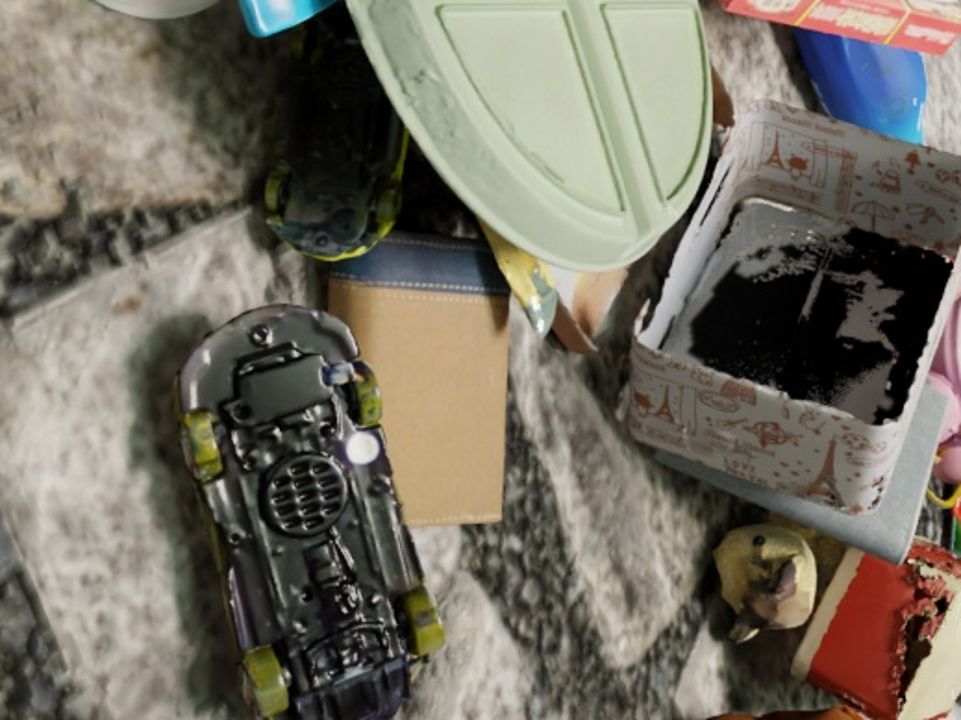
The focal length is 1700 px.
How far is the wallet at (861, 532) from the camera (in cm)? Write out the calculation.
Opposite edges: (657, 452), (908, 553)
True span ≈ 13.4 cm
Span in the image = √((908 − 657)² + (553 − 452)²) = 271 px
Distance from the camera = focal length × true span ÷ span in the image = 1700 × 13.4 ÷ 271 = 84.1 cm
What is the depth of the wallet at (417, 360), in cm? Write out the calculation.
Opposite edges: (393, 232), (498, 521)
True span ≈ 12.0 cm
Span in the image = √((498 − 393)² + (521 − 232)²) = 307 px
Distance from the camera = focal length × true span ÷ span in the image = 1700 × 12.0 ÷ 307 = 66.4 cm
